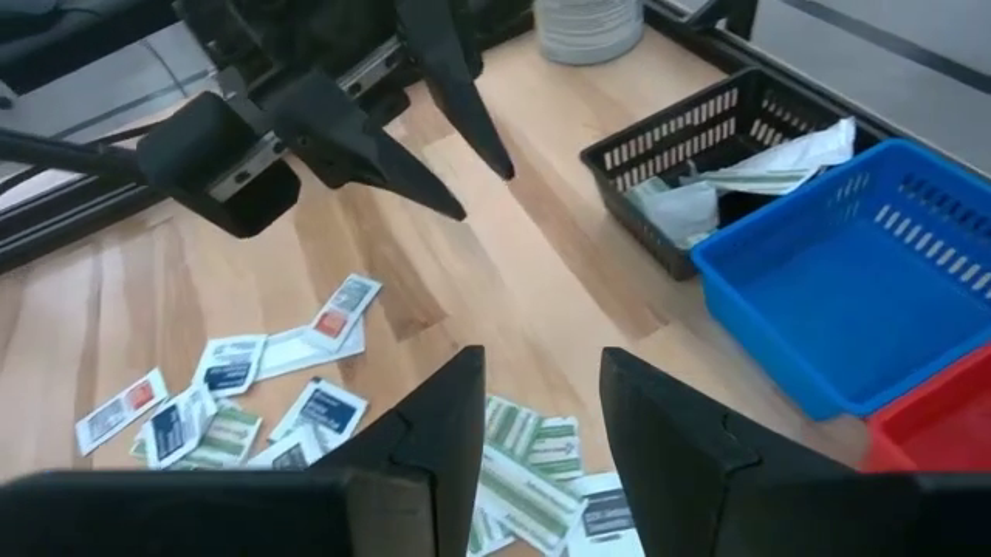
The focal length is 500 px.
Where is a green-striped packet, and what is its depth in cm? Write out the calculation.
Location: (528, 502)
Edges: (507, 527), (538, 473)
Apparent span = √((538 - 507)² + (527 - 473)²) = 62 px
Actual span ≈ 3.2 cm
Depth = focal length × actual span / apparent span = 500 × 3.2 / 62 = 25.8 cm
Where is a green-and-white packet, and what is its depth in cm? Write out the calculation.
Location: (511, 418)
Edges: (498, 447), (516, 404)
Apparent span = √((516 - 498)² + (447 - 404)²) = 47 px
Actual span ≈ 2.7 cm
Depth = focal length × actual span / apparent span = 500 × 2.7 / 47 = 28.7 cm
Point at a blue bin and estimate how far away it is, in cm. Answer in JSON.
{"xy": [847, 273], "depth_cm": 31.1}
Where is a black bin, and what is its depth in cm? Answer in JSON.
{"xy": [751, 113], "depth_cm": 37.6}
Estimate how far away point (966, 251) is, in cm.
28.2
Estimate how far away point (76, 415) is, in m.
0.366
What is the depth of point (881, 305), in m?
0.295
